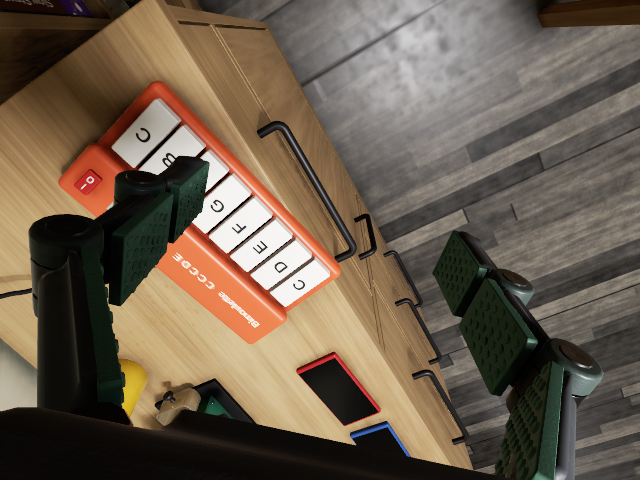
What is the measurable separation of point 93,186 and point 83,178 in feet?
0.04

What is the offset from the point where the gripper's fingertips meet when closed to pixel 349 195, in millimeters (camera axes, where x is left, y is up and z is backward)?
(-77, 118, -908)

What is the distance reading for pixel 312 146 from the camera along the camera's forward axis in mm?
877

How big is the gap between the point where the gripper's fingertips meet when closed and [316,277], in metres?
0.31

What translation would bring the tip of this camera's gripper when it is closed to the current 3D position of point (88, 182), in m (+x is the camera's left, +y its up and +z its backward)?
(0.246, 0.056, -0.243)

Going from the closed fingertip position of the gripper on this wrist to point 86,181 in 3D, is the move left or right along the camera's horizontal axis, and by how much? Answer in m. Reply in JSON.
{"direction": "left", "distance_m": 0.248}

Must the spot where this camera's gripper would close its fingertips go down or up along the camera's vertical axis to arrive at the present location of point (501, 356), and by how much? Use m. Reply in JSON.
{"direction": "down", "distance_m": 0.041}

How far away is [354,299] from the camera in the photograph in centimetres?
61.1

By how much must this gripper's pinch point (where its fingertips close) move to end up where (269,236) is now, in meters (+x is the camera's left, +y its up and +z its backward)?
(0.061, 0.000, -0.283)

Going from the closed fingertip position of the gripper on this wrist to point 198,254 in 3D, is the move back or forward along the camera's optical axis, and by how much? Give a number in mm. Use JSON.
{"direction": "forward", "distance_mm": 289}

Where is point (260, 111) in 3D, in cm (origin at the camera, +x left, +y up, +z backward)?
(8.9, 19.2, -58.9)

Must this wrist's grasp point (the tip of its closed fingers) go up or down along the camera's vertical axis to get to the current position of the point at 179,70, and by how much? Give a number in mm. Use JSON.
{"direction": "up", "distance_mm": 172}

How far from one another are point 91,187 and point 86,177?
1.1 centimetres

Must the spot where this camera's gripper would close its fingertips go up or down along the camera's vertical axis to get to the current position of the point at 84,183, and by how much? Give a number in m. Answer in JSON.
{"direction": "up", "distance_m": 0.055}

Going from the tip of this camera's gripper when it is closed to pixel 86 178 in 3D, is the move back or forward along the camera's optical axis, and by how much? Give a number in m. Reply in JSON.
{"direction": "forward", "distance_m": 0.242}

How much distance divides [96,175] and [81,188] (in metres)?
0.02

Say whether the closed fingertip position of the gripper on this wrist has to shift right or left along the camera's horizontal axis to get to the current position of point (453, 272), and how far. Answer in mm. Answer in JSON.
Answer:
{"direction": "right", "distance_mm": 54}

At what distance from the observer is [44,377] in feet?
0.24

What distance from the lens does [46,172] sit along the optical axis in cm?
46.5

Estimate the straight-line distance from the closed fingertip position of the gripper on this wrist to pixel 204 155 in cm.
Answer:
28.4
